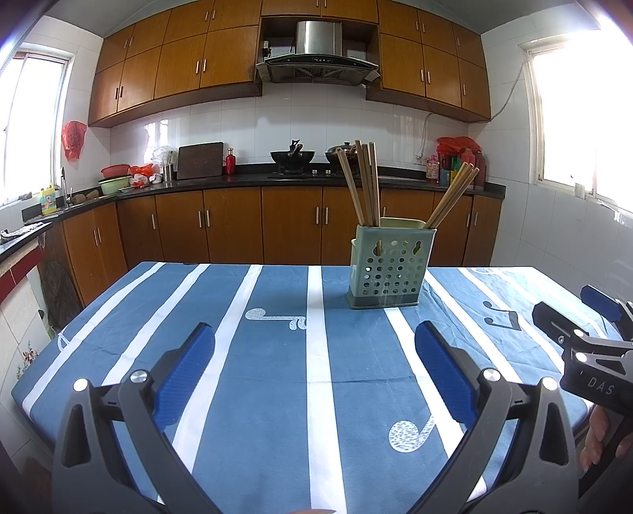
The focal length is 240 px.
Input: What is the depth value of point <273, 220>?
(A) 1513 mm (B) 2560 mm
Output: (A)
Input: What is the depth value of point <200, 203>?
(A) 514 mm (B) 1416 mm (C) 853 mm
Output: (B)
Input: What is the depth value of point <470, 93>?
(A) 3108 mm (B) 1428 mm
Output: (B)
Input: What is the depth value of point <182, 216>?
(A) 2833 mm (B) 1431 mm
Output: (B)
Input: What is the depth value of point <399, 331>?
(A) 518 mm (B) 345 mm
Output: (B)
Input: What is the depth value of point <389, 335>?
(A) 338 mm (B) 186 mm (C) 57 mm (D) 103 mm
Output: (A)
